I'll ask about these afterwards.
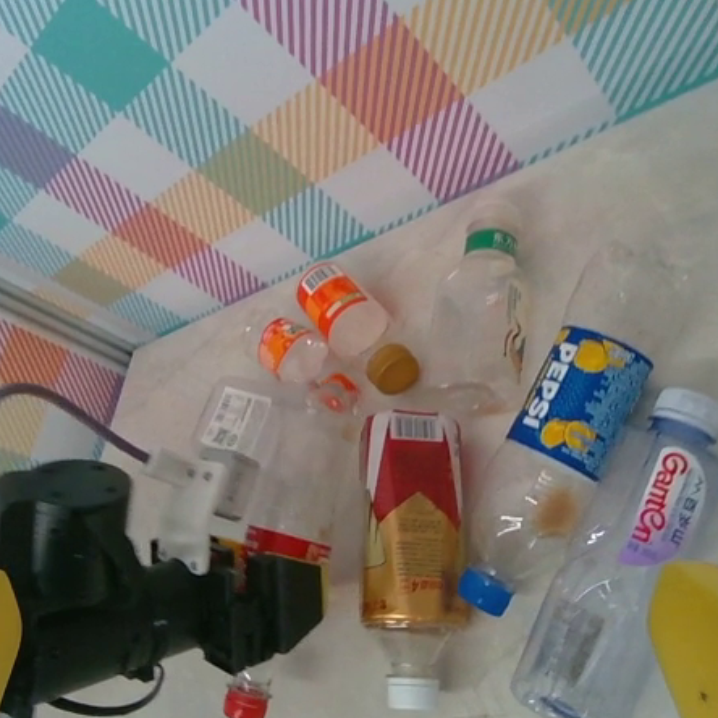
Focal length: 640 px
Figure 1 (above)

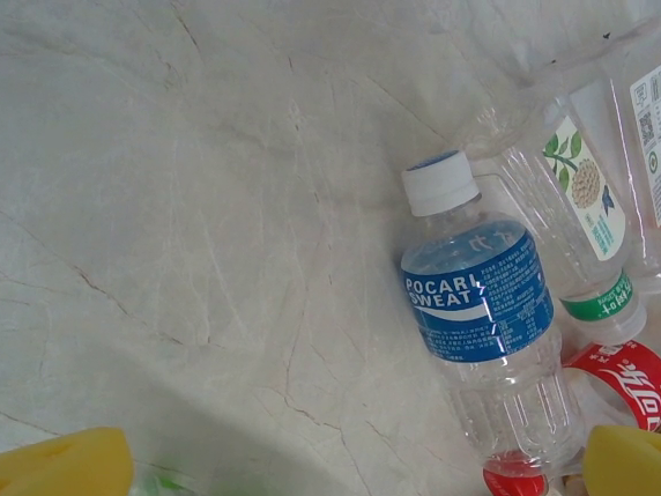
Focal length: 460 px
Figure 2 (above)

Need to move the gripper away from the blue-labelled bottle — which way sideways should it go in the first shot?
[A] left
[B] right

A

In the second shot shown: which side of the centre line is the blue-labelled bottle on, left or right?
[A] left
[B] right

B

